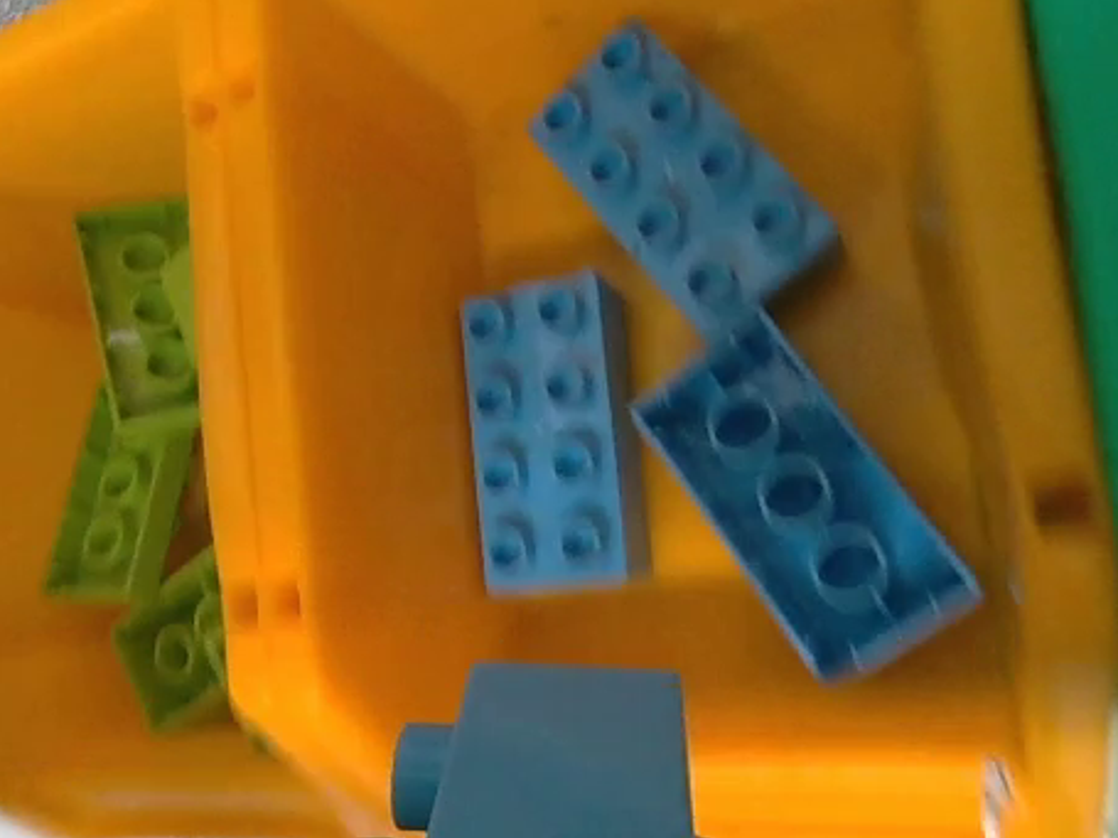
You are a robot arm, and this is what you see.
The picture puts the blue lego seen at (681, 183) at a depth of 18.9 centimeters.
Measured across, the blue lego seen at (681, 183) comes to 3.1 centimeters.
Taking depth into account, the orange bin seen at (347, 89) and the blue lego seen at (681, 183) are 6.7 centimeters apart.
